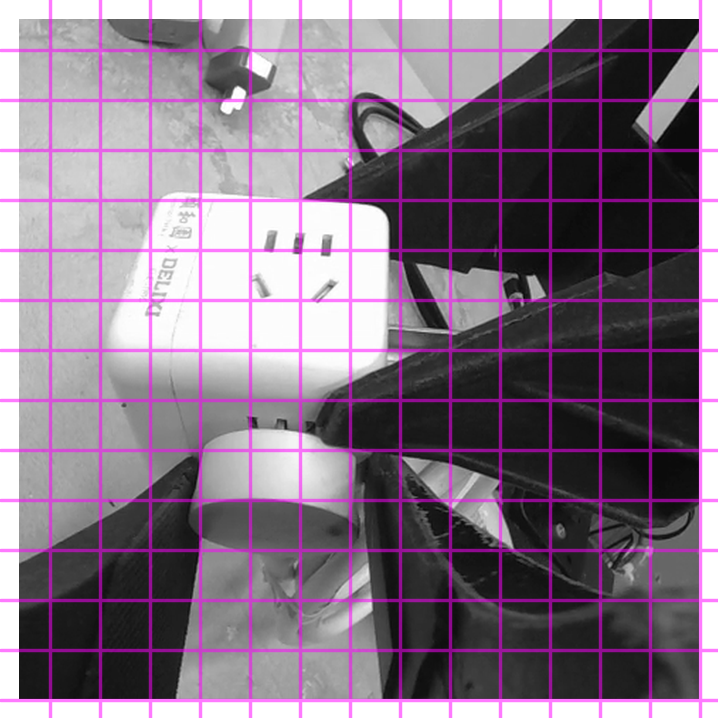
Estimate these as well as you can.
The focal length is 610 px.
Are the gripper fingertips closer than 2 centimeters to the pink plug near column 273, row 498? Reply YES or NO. NO.
